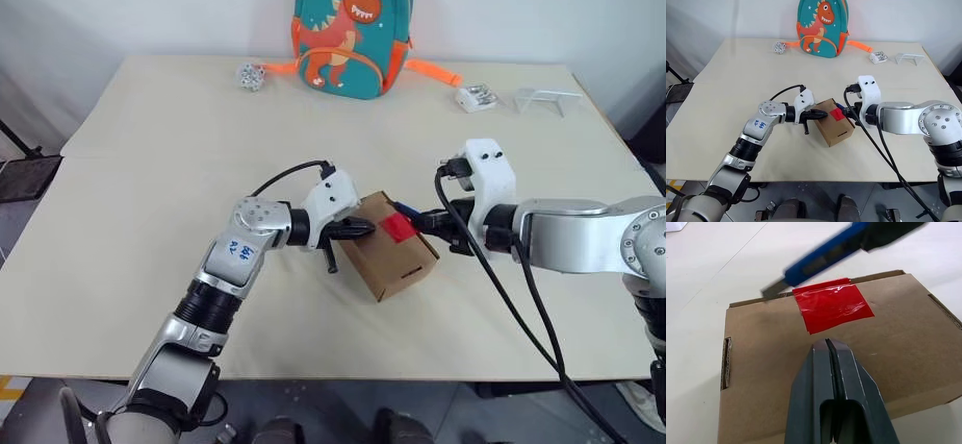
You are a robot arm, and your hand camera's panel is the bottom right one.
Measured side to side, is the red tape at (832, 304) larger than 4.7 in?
Nope
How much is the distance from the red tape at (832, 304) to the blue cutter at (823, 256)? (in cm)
3.4 cm
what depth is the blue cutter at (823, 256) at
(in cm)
12.7 cm
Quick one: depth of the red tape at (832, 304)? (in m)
0.137 m
